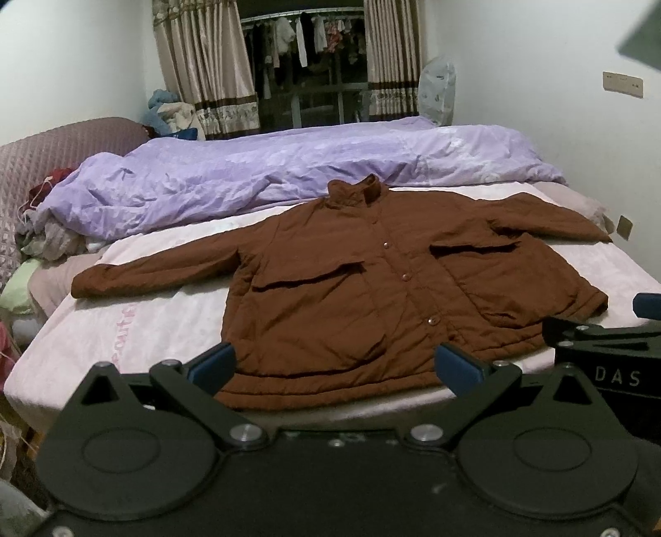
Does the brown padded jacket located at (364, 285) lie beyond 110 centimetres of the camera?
nope
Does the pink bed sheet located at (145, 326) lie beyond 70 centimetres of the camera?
nope
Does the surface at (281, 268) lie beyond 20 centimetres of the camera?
yep
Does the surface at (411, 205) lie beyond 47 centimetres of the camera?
yep
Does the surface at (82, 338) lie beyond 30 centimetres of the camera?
yep
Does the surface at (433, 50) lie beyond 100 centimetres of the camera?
yep
